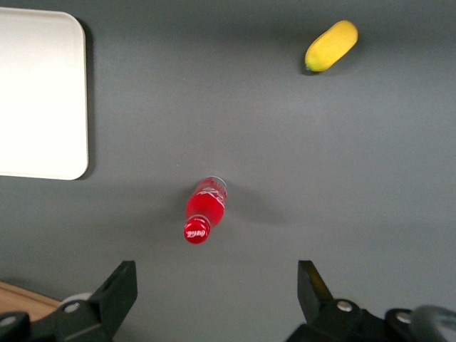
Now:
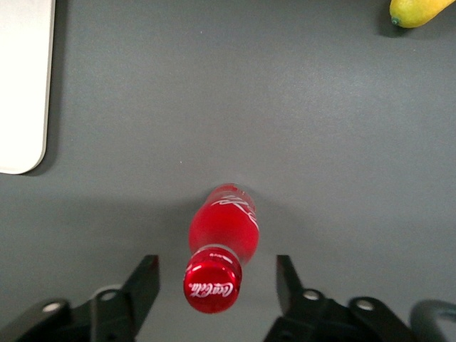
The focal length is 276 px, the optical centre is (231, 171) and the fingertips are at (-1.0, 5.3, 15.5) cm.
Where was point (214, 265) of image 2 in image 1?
[196, 224]
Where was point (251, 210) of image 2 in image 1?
[219, 195]
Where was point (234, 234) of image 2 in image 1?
[208, 210]
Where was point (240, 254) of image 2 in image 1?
[211, 220]
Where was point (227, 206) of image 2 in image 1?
[205, 195]
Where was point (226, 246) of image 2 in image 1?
[202, 216]
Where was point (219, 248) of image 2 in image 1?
[199, 217]
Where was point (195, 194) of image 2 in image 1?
[188, 185]
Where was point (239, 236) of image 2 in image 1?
[211, 211]
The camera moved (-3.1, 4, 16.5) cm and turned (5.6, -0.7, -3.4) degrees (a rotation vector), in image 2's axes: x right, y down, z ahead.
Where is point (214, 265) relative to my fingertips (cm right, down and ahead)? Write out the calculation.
Match in image 1: (196, 224)
Lens distortion: small
With the camera's turn undone = (196, 224) rotated by (-5.6, 0.7, 3.4) degrees = (195, 250)
Shift in x = 195 − 214 = -19 px
Pixels from centre = 195 − 231 = -36 px
Depth = (focal length × move right − pixels from centre × move ahead) ÷ shift = (276 × (-3.1) − (-36) × 16.5) ÷ (-19) = (-855.6 − (-594)) ÷ (-19) = -261.6 ÷ (-19) = 13.8 cm
Right of the camera = (x − centre x) × depth ÷ focal length = (214 − 231) × 13.8 ÷ 276 = -0.9 cm
Down from the camera = (y − centre y) × depth ÷ focal length = (265 − 171) × 13.8 ÷ 276 = 4.7 cm
Offset = (right, down, depth) − fingertips = (-0.9, 4.7, 13.8) − (-1.0, 5.3, 15.5) = (0.1, -0.6, -1.7) cm
Would the fingertips close on that exact spot? yes
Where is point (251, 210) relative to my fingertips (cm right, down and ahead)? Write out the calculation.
Match in image 1: (219, 195)
Lens distortion: small
With the camera's turn undone = (219, 195) rotated by (-5.6, 0.7, 3.4) degrees = (220, 222)
Shift in x = 220 − 251 = -31 px
Pixels from centre = 220 − 231 = -11 px
Depth = (focal length × move right − pixels from centre × move ahead) ÷ shift = (276 × (-3.1) − (-11) × 16.5) ÷ (-31) = (-855.6 − (-181.5)) ÷ (-31) = -674.1 ÷ (-31) = 21.7 cm
Right of the camera = (x − centre x) × depth ÷ focal length = (251 − 231) × 21.7 ÷ 276 = 1.6 cm
Down from the camera = (y − centre y) × depth ÷ focal length = (210 − 171) × 21.7 ÷ 276 = 3.1 cm
Offset = (right, down, depth) − fingertips = (1.6, 3.1, 21.7) − (-1.0, 5.3, 15.5) = (2.6, -2.2, 6.2) cm
Would the fingertips close on that exact spot? no
